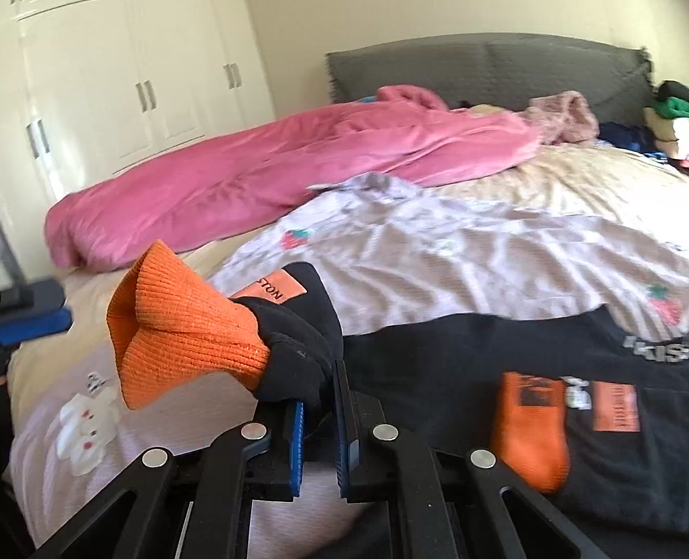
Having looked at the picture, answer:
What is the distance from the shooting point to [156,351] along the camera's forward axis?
0.242 feet

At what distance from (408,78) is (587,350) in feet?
6.53

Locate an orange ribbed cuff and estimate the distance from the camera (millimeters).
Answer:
(170, 328), 75 millimeters

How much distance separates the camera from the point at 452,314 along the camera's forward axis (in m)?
0.29

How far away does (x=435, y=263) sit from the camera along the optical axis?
1.221 feet

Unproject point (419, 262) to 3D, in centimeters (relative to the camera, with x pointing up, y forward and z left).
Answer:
(2.1, 38.5, -9.3)

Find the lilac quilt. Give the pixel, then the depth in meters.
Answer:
(476, 260), 0.364 meters

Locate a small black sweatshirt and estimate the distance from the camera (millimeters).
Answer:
(502, 364), 229 millimeters

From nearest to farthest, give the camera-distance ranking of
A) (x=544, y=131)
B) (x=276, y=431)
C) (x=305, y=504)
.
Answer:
1. (x=276, y=431)
2. (x=305, y=504)
3. (x=544, y=131)

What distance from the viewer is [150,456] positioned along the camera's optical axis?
0.188 ft

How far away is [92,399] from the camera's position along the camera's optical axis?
0.914ft

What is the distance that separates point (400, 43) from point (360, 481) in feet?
7.51

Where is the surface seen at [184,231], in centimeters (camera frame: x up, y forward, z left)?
(11.8, 68.0, 37.5)

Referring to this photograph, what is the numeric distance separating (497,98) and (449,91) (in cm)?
29.5

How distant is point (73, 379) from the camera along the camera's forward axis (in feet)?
1.00

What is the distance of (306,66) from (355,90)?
0.63 meters

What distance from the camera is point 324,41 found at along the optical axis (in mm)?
1944

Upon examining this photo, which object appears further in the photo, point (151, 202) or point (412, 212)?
point (151, 202)

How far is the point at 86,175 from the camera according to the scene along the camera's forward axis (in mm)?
1400

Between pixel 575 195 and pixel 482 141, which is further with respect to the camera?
pixel 482 141
